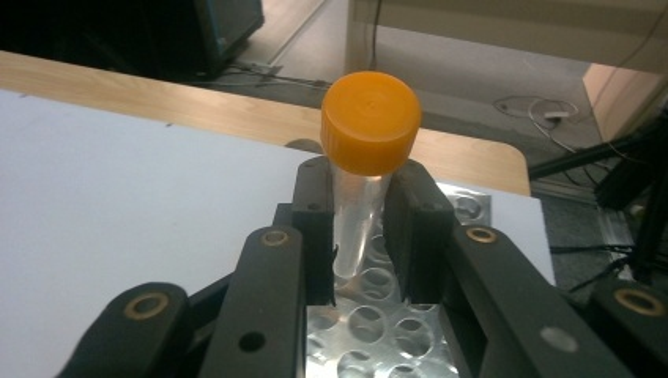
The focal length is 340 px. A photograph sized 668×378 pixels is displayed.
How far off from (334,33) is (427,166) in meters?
1.919

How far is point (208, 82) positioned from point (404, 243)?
5.717 feet

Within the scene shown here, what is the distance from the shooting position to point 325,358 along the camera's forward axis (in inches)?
6.46

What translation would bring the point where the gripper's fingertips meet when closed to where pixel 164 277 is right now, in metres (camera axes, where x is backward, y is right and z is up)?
(-0.153, -0.140, -0.063)

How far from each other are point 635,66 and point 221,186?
143.8cm

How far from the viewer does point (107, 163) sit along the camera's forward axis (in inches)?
13.60

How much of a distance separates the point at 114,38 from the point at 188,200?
1.412 metres

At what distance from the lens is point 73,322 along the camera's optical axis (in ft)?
0.793

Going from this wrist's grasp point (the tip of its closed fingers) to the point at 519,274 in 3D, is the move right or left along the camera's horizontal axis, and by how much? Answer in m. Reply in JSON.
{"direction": "right", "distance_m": 0.023}

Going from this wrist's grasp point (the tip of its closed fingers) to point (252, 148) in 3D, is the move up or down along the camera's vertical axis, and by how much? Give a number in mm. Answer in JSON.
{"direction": "up", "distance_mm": 49}

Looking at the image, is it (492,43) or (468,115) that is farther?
(468,115)

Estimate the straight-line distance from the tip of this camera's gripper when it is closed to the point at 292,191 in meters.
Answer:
0.219

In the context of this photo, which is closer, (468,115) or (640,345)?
(640,345)

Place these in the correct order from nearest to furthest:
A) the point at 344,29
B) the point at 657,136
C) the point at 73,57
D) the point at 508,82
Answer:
the point at 657,136 → the point at 73,57 → the point at 508,82 → the point at 344,29

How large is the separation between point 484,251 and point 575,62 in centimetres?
242.7

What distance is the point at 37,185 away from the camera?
0.324 meters

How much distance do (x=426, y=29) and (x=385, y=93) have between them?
1429 millimetres

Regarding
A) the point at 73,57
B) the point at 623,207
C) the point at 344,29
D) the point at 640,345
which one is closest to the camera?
the point at 640,345

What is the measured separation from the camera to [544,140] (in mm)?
1467

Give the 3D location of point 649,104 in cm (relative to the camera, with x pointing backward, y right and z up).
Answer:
(-127.3, 118.3, 31.5)

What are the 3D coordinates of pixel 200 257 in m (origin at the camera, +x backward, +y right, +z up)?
(-0.278, -0.108, -0.056)

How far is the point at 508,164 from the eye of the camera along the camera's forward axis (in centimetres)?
38.9

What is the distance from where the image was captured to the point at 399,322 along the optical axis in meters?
0.173

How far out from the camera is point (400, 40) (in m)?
2.041

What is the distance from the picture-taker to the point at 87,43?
133.3 cm

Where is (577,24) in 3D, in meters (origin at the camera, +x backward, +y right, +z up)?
(-1.120, 0.804, 0.543)

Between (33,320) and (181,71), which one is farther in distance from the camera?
(181,71)
